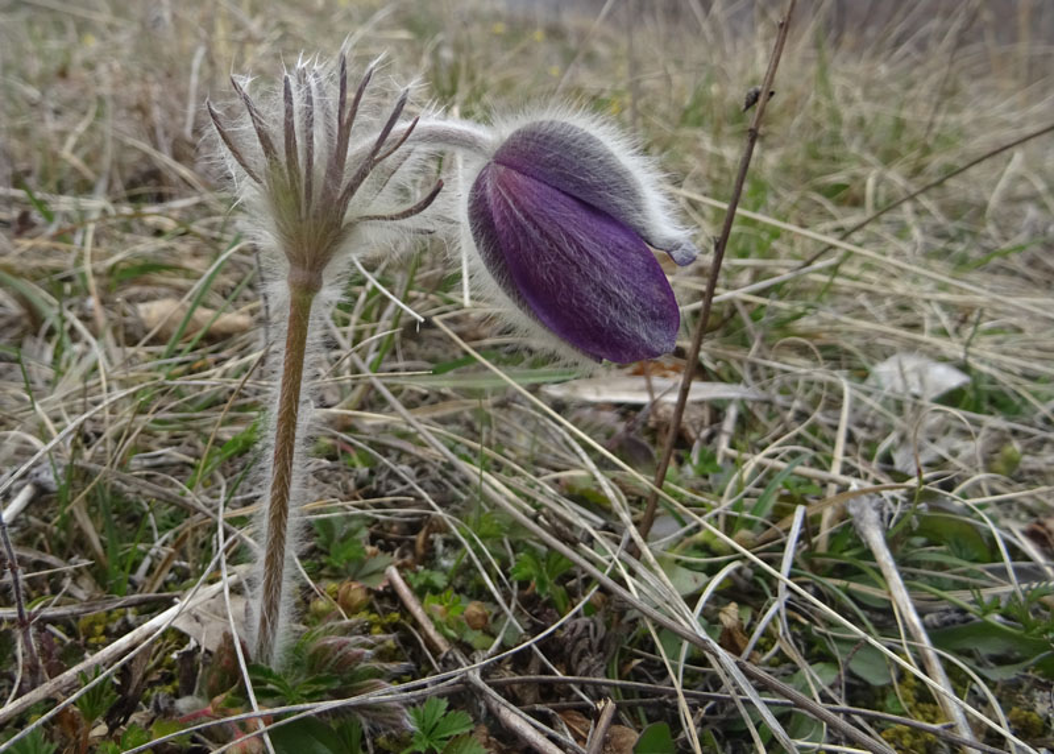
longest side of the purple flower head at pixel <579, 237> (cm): 4.1
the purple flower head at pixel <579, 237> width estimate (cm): 2.9
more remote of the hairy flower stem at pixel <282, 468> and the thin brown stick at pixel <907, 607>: thin brown stick
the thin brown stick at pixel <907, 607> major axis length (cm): 5.1
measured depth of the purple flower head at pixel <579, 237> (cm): 16.6
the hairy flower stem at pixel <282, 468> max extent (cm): 6.3
